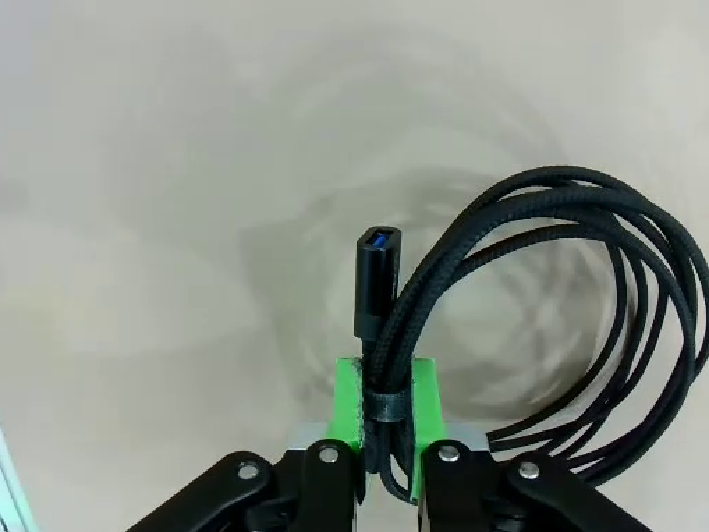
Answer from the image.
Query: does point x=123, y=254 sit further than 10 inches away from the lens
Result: No
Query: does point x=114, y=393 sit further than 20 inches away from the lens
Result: No
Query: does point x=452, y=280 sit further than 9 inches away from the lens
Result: No
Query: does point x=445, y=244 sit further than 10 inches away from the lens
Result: No
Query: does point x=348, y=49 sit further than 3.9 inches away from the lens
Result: Yes
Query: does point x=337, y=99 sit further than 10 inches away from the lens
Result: No
